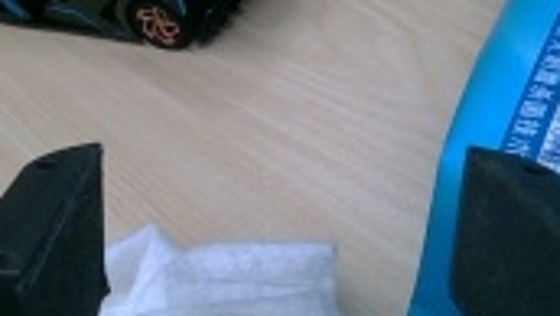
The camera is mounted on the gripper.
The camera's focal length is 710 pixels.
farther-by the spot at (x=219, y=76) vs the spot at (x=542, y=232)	15.6 centimetres
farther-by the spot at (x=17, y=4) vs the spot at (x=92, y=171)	17.3 centimetres
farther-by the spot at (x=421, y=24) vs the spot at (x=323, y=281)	6.3 centimetres
